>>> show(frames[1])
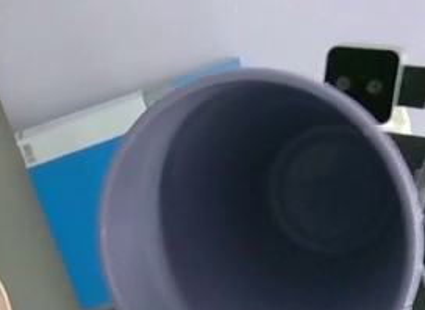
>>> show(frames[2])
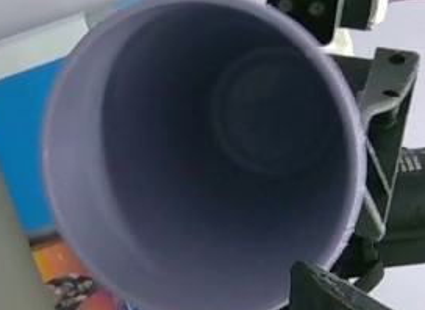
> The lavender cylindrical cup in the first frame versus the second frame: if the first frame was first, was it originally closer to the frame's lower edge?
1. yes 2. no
1.
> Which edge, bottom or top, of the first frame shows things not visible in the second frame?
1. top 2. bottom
1.
